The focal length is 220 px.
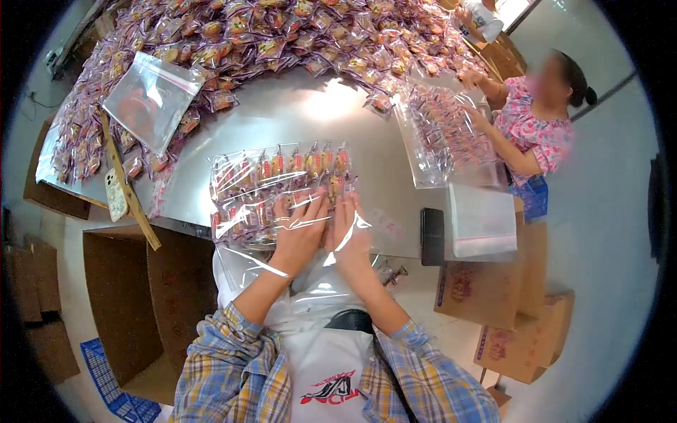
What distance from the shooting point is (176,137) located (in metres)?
0.463

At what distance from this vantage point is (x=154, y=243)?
398mm

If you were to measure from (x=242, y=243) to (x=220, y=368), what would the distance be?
0.928 feet

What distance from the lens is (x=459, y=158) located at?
58.6 centimetres

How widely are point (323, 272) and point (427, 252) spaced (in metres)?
0.291

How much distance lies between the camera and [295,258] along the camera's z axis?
0.394m

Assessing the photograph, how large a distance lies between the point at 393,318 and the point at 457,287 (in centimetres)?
94.7

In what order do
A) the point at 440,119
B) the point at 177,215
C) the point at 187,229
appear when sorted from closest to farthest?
the point at 177,215 < the point at 440,119 < the point at 187,229

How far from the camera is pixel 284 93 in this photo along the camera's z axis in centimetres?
63.4

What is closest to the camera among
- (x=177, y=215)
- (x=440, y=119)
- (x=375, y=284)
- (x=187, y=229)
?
(x=375, y=284)

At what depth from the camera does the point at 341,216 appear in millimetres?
417

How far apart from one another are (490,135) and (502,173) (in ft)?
0.647

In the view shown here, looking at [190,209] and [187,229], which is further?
[187,229]

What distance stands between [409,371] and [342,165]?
16.84 inches

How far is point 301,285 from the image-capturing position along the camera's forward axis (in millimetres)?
622

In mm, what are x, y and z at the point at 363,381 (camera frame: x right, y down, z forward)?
(42, 248, 238)

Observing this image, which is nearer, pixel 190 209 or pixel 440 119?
pixel 190 209

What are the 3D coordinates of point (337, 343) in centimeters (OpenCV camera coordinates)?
(0.7, 26.6, 37.3)

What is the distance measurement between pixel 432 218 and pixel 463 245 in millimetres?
154

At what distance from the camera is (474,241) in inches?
23.01

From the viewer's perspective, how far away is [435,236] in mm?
555

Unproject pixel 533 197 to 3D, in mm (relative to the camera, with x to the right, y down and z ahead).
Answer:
(1901, -117, 1401)
